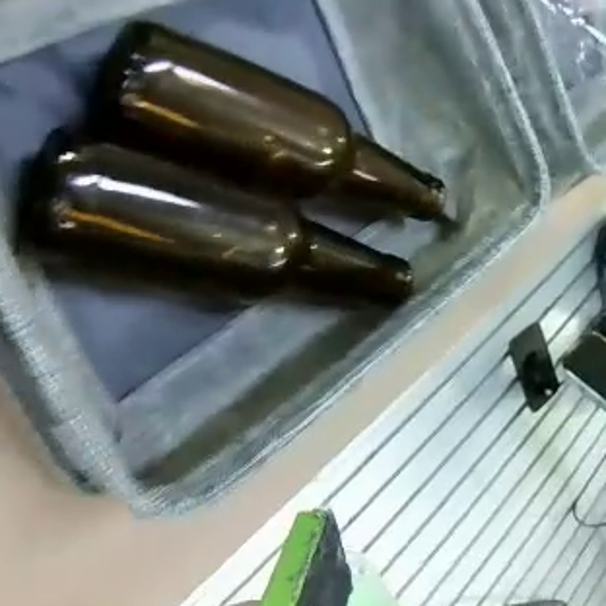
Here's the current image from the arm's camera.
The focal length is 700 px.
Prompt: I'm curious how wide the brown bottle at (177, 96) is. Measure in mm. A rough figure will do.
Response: 50

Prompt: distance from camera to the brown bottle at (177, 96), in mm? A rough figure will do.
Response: 270

